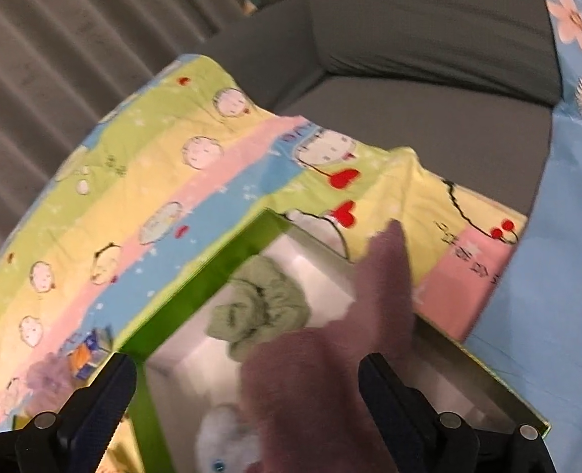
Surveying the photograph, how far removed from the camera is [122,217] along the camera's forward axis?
0.580m

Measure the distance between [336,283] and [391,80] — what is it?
48.4 centimetres

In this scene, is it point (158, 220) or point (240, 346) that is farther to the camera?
point (158, 220)

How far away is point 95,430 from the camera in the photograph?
6.1cm

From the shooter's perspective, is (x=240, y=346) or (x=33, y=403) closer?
(x=240, y=346)

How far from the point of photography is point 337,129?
1.638 feet

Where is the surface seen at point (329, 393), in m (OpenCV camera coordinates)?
(0.019, 0.071, 0.130)

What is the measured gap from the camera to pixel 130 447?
9.90 inches

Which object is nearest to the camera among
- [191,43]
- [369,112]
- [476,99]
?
[476,99]

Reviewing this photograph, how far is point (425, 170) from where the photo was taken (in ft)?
1.117

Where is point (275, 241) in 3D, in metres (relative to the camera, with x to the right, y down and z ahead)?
(-0.015, 0.005, 0.302)

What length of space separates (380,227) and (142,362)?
274 millimetres

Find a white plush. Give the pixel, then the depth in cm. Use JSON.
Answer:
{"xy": [218, 450], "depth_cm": 15.2}

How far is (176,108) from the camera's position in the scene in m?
0.582

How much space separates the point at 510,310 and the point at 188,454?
281mm

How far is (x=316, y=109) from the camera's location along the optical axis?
1.943 ft

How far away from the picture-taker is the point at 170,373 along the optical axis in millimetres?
288

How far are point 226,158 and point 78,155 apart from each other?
14.92 inches
